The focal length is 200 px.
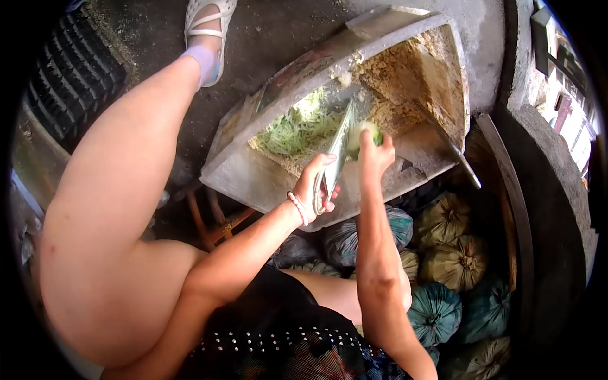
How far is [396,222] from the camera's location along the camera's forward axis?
2.443ft

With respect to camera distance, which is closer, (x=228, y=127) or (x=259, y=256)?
(x=259, y=256)

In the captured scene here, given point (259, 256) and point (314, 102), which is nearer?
point (259, 256)

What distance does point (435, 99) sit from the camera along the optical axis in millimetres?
351

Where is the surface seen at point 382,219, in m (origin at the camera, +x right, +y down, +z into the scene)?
(0.134, 0.063, 0.328)

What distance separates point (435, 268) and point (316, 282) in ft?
2.07

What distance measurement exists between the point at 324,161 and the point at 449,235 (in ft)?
2.72

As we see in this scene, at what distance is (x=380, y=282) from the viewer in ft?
0.94

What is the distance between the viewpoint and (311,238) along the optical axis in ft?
3.29

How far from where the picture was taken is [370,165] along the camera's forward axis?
333 millimetres

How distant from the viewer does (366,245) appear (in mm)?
326

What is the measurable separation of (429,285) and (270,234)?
2.548 feet

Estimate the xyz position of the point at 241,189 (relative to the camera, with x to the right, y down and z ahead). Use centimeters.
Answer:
(-13.8, 1.0, 38.9)

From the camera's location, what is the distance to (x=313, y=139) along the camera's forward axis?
19.67 inches

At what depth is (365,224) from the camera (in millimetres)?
339

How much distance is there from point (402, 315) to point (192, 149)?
616 millimetres

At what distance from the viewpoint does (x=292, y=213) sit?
29.2 cm

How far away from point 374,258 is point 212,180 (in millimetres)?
325

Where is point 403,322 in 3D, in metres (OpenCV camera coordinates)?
(0.136, 0.195, 0.198)

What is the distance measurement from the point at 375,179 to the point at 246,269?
0.864ft
